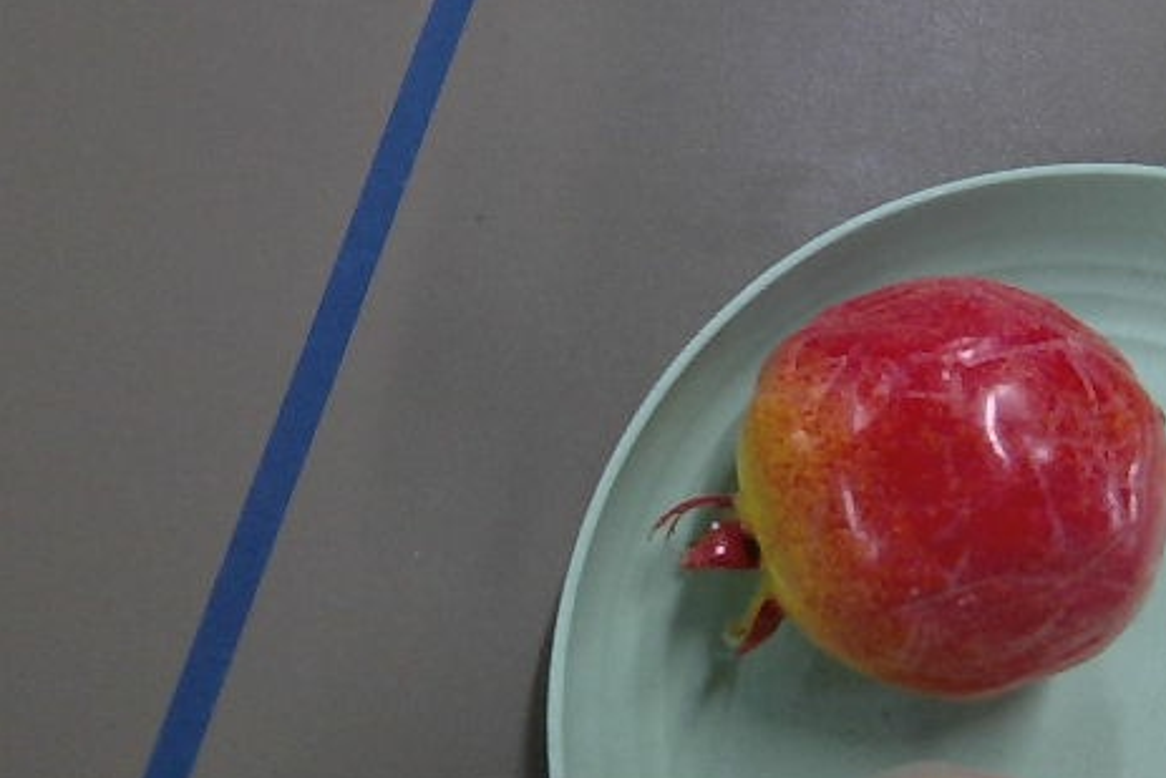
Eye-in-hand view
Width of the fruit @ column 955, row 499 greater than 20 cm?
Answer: Nope.
